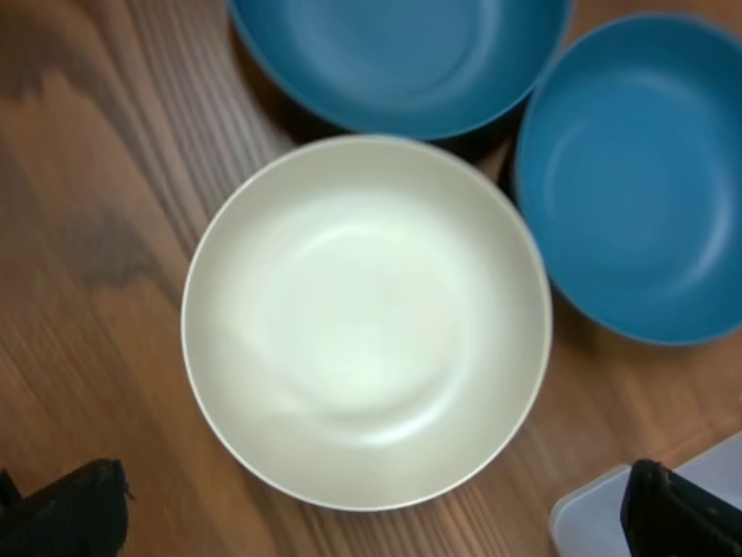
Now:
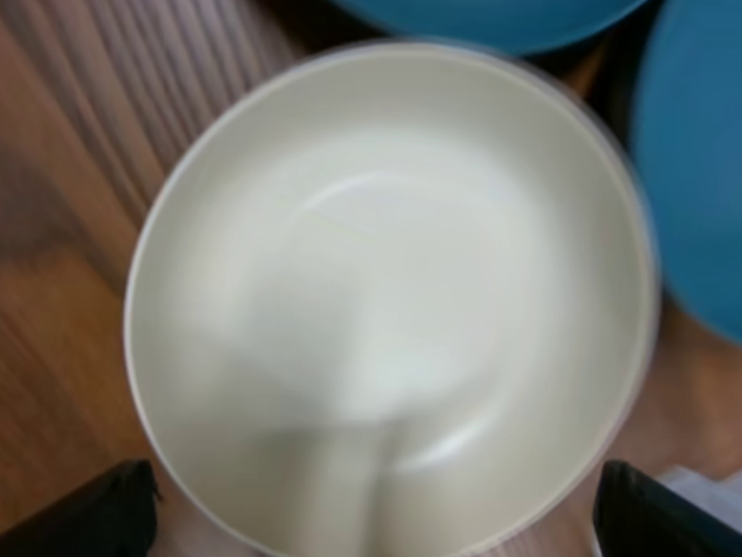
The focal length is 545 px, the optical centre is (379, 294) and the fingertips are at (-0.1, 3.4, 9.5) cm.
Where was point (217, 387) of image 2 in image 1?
[247, 377]
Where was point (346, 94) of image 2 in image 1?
[323, 169]
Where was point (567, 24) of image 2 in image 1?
[462, 122]
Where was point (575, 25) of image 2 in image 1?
[468, 121]
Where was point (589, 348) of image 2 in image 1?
[513, 345]
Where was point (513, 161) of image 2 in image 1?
[441, 214]
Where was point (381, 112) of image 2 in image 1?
[349, 182]
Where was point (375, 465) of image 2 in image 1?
[361, 440]
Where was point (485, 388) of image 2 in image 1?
[442, 383]
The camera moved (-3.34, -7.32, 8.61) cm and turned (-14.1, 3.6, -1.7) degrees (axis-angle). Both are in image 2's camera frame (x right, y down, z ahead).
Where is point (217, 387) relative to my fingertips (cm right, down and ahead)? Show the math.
Match in image 1: (247, 377)
Lens distortion: small
Corrected for the turn = (247, 377) rotated by (14.1, -3.6, 1.7) degrees = (210, 238)
Parallax in y = 238 − 387 = -149 px
Pixels from centre = 238 − 294 = -56 px
Depth = (focal length × move down − pixels from centre × move ahead) / parallax = (545 × (-7.32) − (-56) × 8.61) / (-149) = (-3989.4 − (-482.16)) / (-149) = -3507.24 / (-149) = 23.5 cm
Right of the camera = (x − centre x) × depth / focal length = (217 − 379) × 23.5 / 545 = -7.0 cm
Down from the camera = (y − centre y) × depth / focal length = (387 − 294) × 23.5 / 545 = 4.0 cm
From the fingertips = (right, down, depth) − fingertips = (-7.0, 4.0, 23.5) − (-0.1, 3.4, 9.5) = (-6.9, 0.6, 14.0) cm
Between the fingers? no
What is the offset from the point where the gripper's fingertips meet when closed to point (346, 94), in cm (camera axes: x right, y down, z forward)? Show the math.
Match in image 1: (323, 169)
Lens distortion: small
Corrected for the turn = (323, 169) rotated by (14.1, -3.6, 1.7) degrees = (287, 12)
Parallax in y = 12 − 94 = -82 px
Pixels from centre = 12 − 294 = -282 px
Depth = (focal length × move down − pixels from centre × move ahead) / parallax = (545 × (-7.32) − (-282) × 8.61) / (-82) = (-3989.4 − (-2428.02)) / (-82) = -1561.38 / (-82) = 19.0 cm
Right of the camera = (x − centre x) × depth / focal length = (346 − 379) × 19.0 / 545 = -1.2 cm
Down from the camera = (y − centre y) × depth / focal length = (94 − 294) × 19.0 / 545 = -7.0 cm
From the fingertips = (right, down, depth) − fingertips = (-1.2, -7.0, 19.0) − (-0.1, 3.4, 9.5) = (-1.1, -10.4, 9.5) cm
Between the fingers? no
